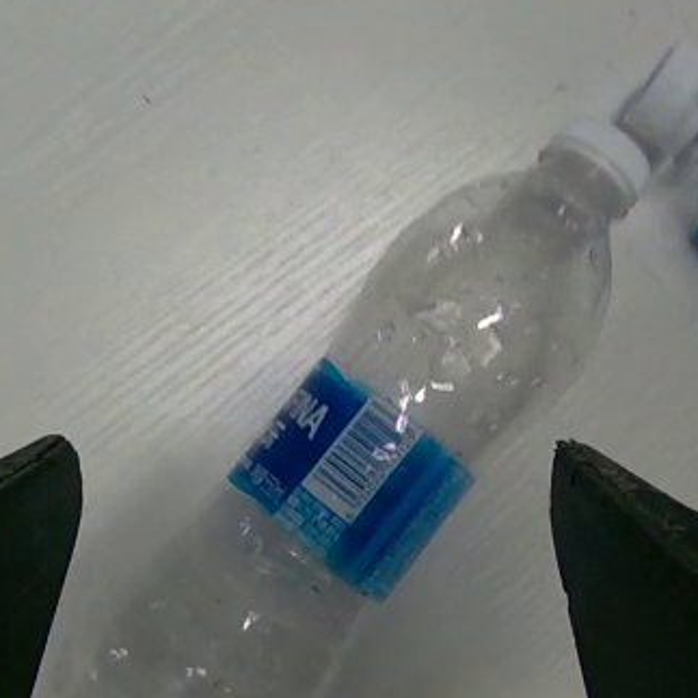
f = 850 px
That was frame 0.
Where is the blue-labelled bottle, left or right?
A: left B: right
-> B
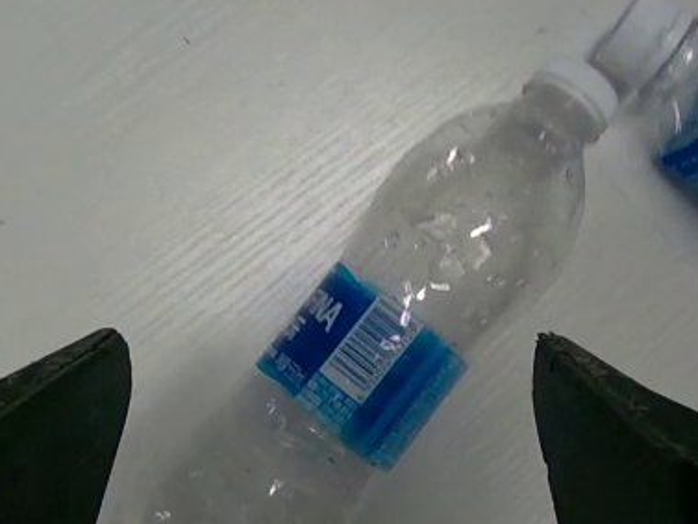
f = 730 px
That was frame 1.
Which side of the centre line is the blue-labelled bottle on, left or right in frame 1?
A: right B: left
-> A
